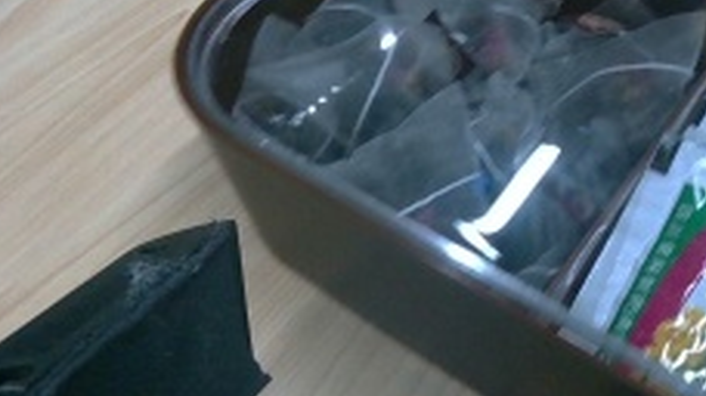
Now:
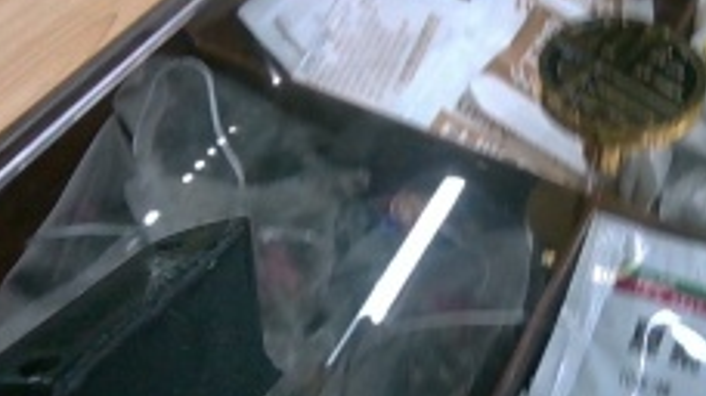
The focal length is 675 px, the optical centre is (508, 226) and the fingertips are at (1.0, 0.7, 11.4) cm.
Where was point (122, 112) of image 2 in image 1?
out of view
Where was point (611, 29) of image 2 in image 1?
out of view
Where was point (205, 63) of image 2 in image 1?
out of view
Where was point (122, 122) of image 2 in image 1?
out of view
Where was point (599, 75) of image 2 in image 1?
out of view
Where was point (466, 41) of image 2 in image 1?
out of view
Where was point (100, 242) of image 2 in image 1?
[364, 19]
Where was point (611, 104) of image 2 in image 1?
out of view
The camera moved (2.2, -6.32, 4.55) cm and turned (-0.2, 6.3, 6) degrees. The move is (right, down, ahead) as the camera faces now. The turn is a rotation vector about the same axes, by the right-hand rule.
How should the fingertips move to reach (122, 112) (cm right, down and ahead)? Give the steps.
In image 1: out of view, so can't triangulate
Depth by eye ≈ 16.5 cm
Right of the camera = (x − centre x) × depth ÷ focal length = (122 − 508) × 16.5 ÷ 675 = -9.4 cm
Down from the camera = (y − centre y) × depth ÷ focal length = (112 − 226) × 16.5 ÷ 675 = -2.8 cm
From the fingertips = (right, down, depth) − fingertips = (-9.4, -2.8, 16.5) − (1.0, 0.7, 11.4) = (-10.4, -3.5, 5.1) cm
If I closed now, would that point be between the fingertips? no
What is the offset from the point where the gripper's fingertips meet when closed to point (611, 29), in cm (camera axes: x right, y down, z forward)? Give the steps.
In image 1: out of view, so can't triangulate
Depth by eye ≈ 13.1 cm
Right of the camera = (x − centre x) × depth ÷ focal length = (611 − 508) × 13.1 ÷ 675 = 2.0 cm
Down from the camera = (y − centre y) × depth ÷ focal length = (29 − 226) × 13.1 ÷ 675 = -3.8 cm
From the fingertips = (right, down, depth) − fingertips = (2.0, -3.8, 13.1) − (1.0, 0.7, 11.4) = (1.0, -4.5, 1.7) cm
If I closed now, would that point be between the fingertips? no
